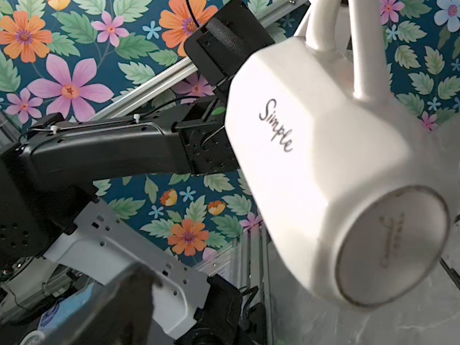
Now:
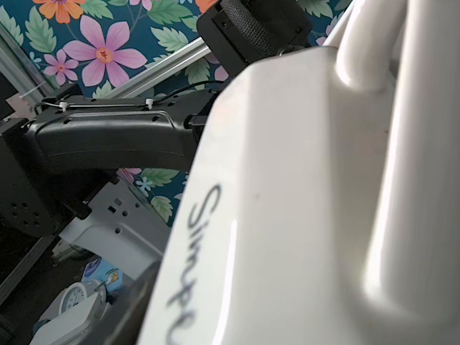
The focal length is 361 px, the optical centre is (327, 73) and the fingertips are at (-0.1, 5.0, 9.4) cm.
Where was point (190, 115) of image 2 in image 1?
[175, 122]
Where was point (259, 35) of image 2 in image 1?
[240, 48]
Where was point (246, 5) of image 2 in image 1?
[227, 26]
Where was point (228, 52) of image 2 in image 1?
[210, 67]
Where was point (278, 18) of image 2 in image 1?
[251, 39]
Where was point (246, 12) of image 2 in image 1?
[228, 30]
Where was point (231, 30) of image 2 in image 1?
[214, 47]
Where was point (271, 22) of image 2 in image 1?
[247, 42]
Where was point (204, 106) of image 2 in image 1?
[186, 114]
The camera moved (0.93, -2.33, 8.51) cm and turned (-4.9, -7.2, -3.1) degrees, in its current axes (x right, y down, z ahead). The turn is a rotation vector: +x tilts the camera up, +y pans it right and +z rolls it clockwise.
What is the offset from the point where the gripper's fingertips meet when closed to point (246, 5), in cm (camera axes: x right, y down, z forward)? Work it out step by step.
In image 1: (227, 26)
Lens distortion: small
Corrected for the turn = (227, 26) rotated by (4.9, 7.2, 3.1) degrees = (277, -8)
Parallax in x = 277 - 246 = 31 px
Pixels from centre = 277 - 327 = -50 px
Depth = (focal length × move right - pixels from centre × move ahead) / parallax = (361 × 0.93 - (-50) × 8.51) / 31 = (335.73 - (-425.5)) / 31 = 761.23 / 31 = 24.6 cm
Right of the camera ≈ -5.6 cm
Down from the camera ≈ -4.3 cm
From the fingertips = (right, down, depth) - fingertips = (-5.6, -4.3, 24.6) - (-0.1, 5.0, 9.4) = (-5.5, -9.3, 15.2) cm
Between the fingers? no
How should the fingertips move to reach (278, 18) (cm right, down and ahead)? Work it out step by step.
In image 1: (251, 39)
Lens distortion: small
Corrected for the turn = (251, 39) rotated by (4.9, 7.2, 3.1) degrees = (300, 6)
Parallax in x = 300 - 278 = 22 px
Pixels from centre = 300 - 327 = -27 px
Depth = (focal length × move right - pixels from centre × move ahead) / parallax = (361 × 0.93 - (-27) × 8.51) / 22 = (335.73 - (-229.77)) / 22 = 565.5 / 22 = 25.7 cm
Right of the camera ≈ -3.5 cm
Down from the camera ≈ -3.7 cm
From the fingertips = (right, down, depth) - fingertips = (-3.5, -3.7, 25.7) - (-0.1, 5.0, 9.4) = (-3.4, -8.7, 16.3) cm
Between the fingers? no
